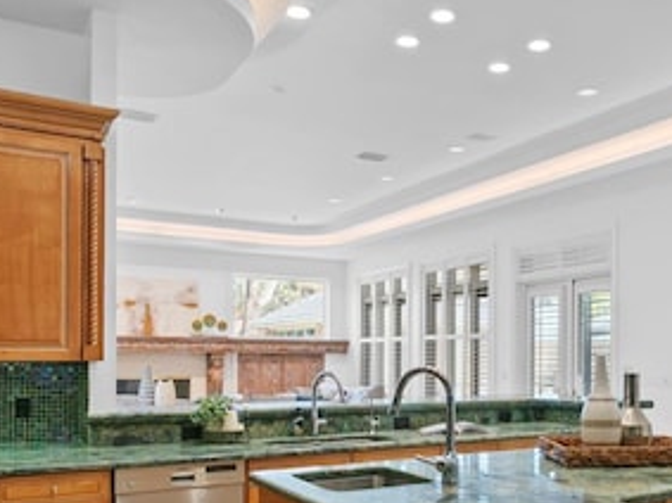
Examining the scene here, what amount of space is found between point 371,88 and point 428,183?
3102 millimetres

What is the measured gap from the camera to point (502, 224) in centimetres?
882

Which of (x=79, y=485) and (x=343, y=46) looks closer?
(x=79, y=485)

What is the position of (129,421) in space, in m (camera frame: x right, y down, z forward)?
(-1.02, 0.86, 4.21)

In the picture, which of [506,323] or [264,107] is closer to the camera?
[264,107]

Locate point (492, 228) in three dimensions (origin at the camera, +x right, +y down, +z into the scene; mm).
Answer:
(1761, -252, 8966)

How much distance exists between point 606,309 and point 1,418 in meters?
5.39

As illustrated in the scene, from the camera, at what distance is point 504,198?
27.2 feet

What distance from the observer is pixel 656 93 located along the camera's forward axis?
5794 millimetres

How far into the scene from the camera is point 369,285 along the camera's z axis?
461 inches

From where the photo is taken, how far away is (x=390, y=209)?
393 inches

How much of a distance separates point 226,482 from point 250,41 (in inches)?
90.7

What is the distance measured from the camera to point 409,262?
34.6 feet

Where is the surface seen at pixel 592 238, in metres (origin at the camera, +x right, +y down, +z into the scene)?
(2.47, -0.14, 7.55)

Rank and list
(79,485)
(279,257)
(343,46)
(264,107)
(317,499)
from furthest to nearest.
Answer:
(279,257) > (264,107) > (343,46) > (79,485) > (317,499)

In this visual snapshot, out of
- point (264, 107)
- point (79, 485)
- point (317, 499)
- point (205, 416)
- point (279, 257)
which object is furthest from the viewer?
point (279, 257)

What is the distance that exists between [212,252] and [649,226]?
6.59 metres

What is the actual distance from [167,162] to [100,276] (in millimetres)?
4320

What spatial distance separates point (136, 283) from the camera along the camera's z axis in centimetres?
1129

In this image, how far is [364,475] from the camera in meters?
2.68

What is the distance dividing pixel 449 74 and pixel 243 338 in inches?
257

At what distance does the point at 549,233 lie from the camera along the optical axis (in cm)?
810

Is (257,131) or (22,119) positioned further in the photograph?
(257,131)
